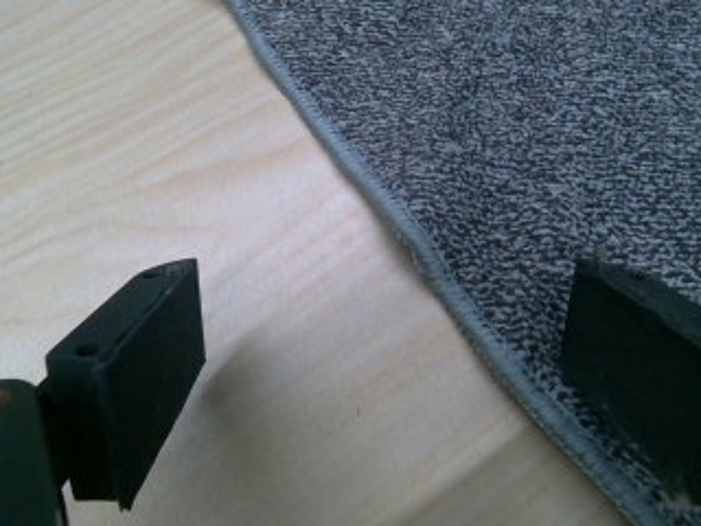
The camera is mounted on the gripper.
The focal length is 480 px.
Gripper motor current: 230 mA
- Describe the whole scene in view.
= A speckled dark grey piece of fabric with a stitched blue-grey border lies on a pale wood-grain surface, filling the upper right of the view. Two black gripper jaws reach in from the lower left and the right, with nothing held between them.
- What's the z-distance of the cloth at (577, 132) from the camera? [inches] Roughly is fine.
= 5
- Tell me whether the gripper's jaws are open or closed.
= The gripper's jaws are open, with a wide gap between them.
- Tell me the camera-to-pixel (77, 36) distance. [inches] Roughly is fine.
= 6
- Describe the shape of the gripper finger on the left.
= It is a blocky, angular wedge with flat faces and straight edges.
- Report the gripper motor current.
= 230 mA
